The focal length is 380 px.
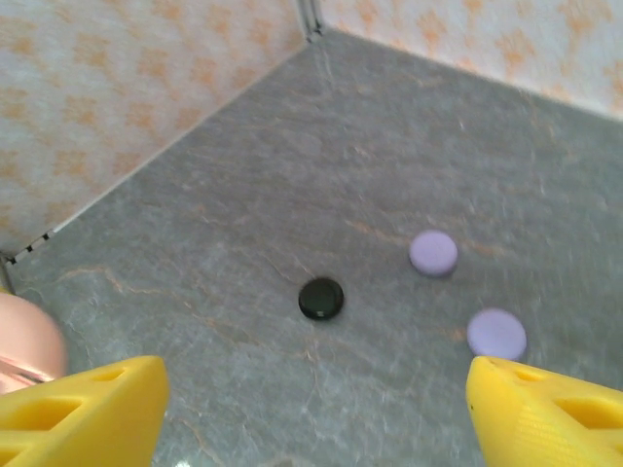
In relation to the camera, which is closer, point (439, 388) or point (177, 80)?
point (439, 388)

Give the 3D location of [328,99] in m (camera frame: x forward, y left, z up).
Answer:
(0.623, -0.021, 0.214)

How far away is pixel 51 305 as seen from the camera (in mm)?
516

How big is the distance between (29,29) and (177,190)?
0.289 m

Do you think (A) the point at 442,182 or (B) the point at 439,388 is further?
(A) the point at 442,182

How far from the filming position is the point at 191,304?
0.459 meters

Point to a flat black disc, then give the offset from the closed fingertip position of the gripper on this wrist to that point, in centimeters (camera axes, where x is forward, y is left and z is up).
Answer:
(322, 298), offset (30.7, -0.7, -3.6)

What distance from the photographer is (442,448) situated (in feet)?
1.036

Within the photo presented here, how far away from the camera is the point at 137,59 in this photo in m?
0.631

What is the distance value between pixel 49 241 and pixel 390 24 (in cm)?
67.3

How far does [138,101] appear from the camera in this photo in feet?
2.185

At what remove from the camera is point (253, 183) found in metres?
0.553

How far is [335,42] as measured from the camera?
721mm

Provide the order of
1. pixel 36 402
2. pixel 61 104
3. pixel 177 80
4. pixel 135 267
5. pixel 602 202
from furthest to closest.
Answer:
pixel 177 80 > pixel 61 104 > pixel 135 267 > pixel 602 202 > pixel 36 402

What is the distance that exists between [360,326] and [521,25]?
17.58 inches

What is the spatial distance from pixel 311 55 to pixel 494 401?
732 millimetres

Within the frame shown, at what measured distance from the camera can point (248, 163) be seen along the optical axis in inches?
22.81

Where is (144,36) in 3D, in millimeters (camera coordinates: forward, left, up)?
(620, 281, 319)
